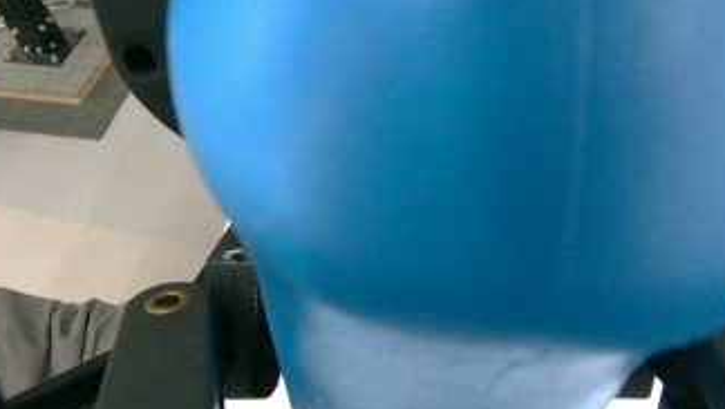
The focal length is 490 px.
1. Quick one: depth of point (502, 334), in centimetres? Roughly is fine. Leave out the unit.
5
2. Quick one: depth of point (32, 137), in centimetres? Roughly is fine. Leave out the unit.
130
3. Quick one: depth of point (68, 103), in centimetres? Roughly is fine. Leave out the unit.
136
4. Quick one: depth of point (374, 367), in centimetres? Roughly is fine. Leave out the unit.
6
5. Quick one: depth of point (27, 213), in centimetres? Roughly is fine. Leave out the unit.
117
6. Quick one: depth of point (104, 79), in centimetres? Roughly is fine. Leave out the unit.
142
